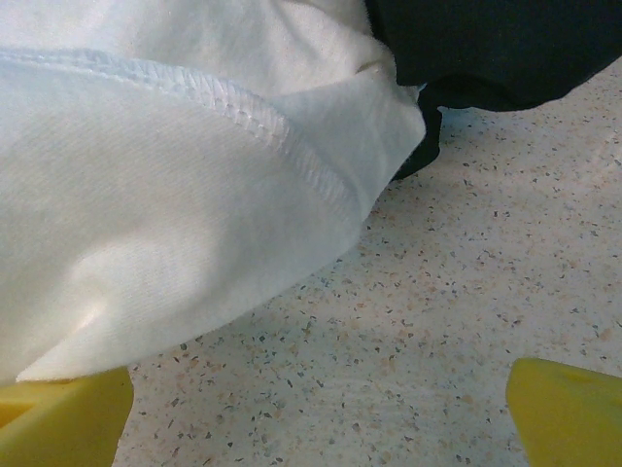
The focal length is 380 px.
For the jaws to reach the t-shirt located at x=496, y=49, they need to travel 4.0 cm to the right, 7.3 cm up and 2.8 cm forward.
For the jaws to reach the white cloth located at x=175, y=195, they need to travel 2.7 cm to the left, 4.8 cm up and 0.2 cm back.
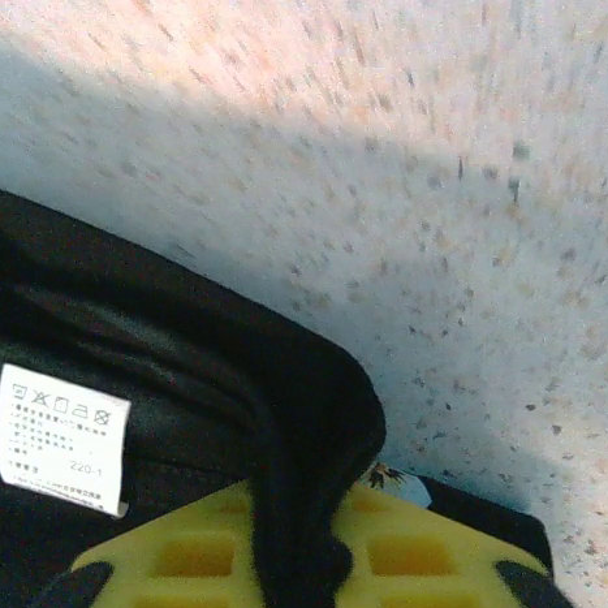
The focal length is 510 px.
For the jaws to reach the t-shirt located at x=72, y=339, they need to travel 6.2 cm to the left, 0.6 cm up and 5.3 cm forward.
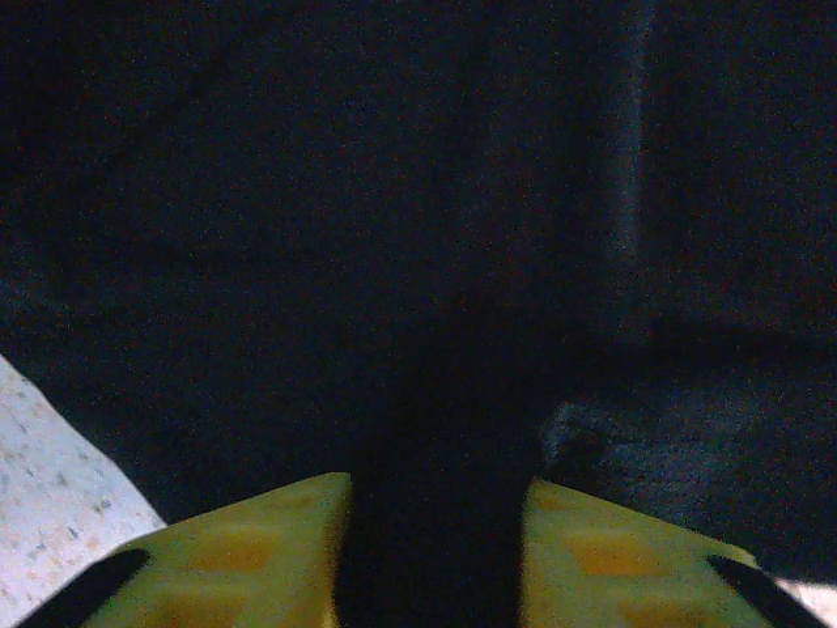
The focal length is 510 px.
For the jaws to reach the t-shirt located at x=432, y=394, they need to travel 0.1 cm to the right, 1.0 cm up and 1.9 cm forward.
